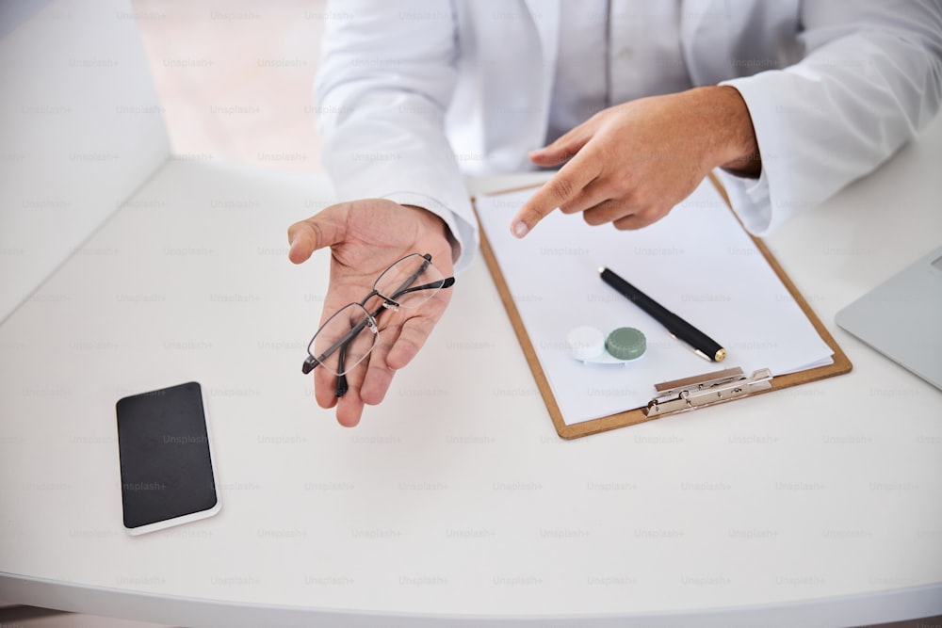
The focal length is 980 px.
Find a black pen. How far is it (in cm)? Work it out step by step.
Location: (667, 318)
Opposite edges: (598, 269), (722, 358)
Size in pixels = √((722 − 598)² + (358 − 269)²) = 153 px
Real size ≈ 12.0 cm
Depth = focal length × real size ÷ size in pixels = 980 × 12.0 ÷ 153 = 76.9 cm
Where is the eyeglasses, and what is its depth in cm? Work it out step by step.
Location: (362, 323)
Opposite edges: (303, 372), (430, 263)
Size in pixels = √((430 − 303)² + (372 − 263)²) = 167 px
Real size ≈ 13.0 cm
Depth = focal length × real size ÷ size in pixels = 980 × 13.0 ÷ 167 = 76.3 cm
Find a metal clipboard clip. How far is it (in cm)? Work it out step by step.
Location: (706, 390)
Opposite edges: (642, 410), (771, 376)
Size in pixels = √((771 − 642)² + (410 − 376)²) = 133 px
Real size ≈ 9.9 cm
Depth = focal length × real size ÷ size in pixels = 980 × 9.9 ÷ 133 = 72.9 cm
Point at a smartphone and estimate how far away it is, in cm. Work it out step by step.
Location: (166, 458)
Opposite edges: (164, 389), (166, 526)
Size in pixels = √((166 − 164)² + (526 − 389)²) = 137 px
Real size ≈ 10.1 cm
Depth = focal length × real size ÷ size in pixels = 980 × 10.1 ÷ 137 = 72.2 cm
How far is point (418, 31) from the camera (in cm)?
97.0
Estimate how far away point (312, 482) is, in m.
0.704
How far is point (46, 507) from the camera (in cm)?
70.2
